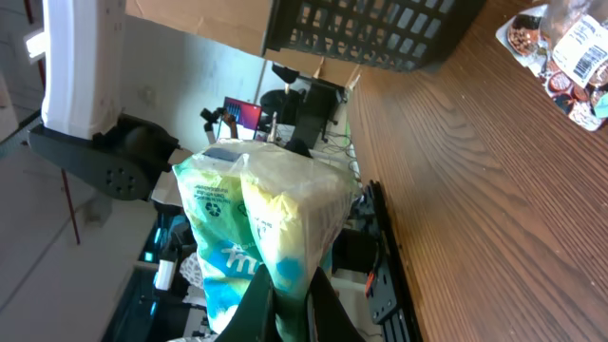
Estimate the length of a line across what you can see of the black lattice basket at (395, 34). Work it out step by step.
Physical span ≈ 29.7 cm
Edge pixels: (266, 35), (462, 35)
Span in pixels = 462 − 266 = 196 px
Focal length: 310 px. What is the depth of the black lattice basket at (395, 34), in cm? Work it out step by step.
Depth = focal length × physical span / span in pixels = 310 × 29.7 / 196 = 47.0 cm
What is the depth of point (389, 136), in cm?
64.7
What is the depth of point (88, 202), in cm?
418.5
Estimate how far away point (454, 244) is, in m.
0.377
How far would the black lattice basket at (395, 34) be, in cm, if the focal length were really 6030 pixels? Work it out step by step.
Depth = focal length × physical span / span in pixels = 6030 × 29.7 / 196 = 913.7 cm
